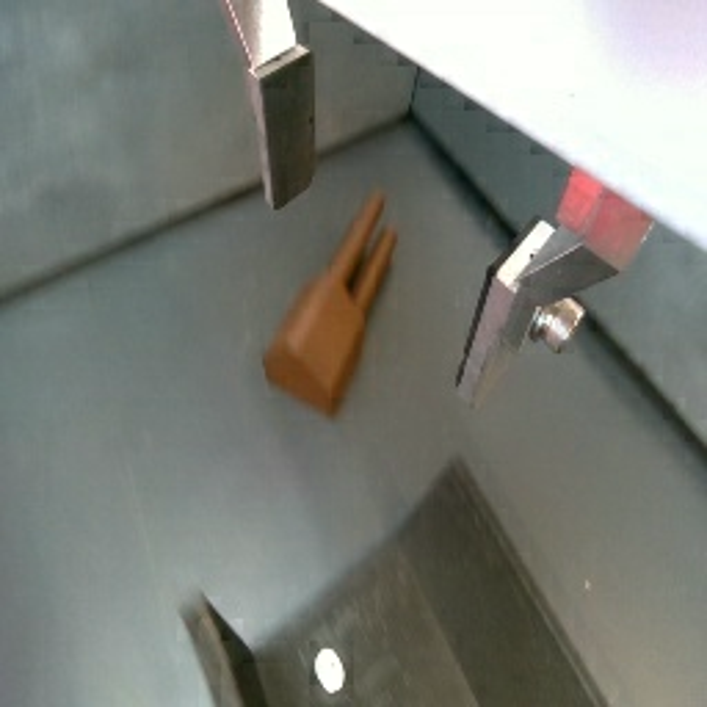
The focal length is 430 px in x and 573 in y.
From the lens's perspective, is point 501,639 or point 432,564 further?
point 432,564

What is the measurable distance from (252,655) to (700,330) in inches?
9.38

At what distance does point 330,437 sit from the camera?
22.2 cm

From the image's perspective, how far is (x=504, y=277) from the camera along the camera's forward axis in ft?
0.34

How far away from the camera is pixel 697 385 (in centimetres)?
21.1

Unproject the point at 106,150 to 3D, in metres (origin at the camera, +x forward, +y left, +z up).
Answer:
(0.267, 0.149, 0.096)

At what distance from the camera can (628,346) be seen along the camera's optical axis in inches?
9.06

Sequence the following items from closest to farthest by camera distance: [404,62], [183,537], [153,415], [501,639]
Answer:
[501,639] < [183,537] < [153,415] < [404,62]

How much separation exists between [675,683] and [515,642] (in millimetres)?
75

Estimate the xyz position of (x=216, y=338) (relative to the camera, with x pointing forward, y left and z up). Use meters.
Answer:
(0.251, 0.074, 0.008)

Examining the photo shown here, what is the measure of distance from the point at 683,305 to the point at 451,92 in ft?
0.60

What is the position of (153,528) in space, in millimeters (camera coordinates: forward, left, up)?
(202, 90, -61)

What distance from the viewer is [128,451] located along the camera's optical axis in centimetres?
21.9

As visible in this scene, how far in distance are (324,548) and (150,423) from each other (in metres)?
0.10

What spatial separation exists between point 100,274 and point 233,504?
153mm

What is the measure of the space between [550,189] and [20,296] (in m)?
0.33

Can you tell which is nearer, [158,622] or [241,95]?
[158,622]

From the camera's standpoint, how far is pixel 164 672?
0.576ft

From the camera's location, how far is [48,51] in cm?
25.1

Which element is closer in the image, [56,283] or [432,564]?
[432,564]

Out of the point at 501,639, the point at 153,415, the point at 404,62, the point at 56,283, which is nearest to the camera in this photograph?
the point at 501,639

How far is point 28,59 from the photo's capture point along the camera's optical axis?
9.76 inches

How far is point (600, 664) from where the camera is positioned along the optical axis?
0.17 meters
